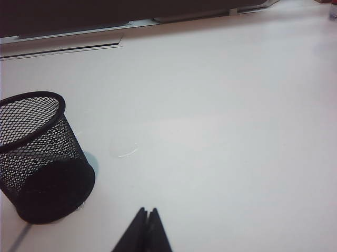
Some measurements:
camera to the holder @ column 39, row 158 distance pls
=> 20.7 cm
The gripper must shift which way to line up with the holder @ column 39, row 158, left or right?
=> left
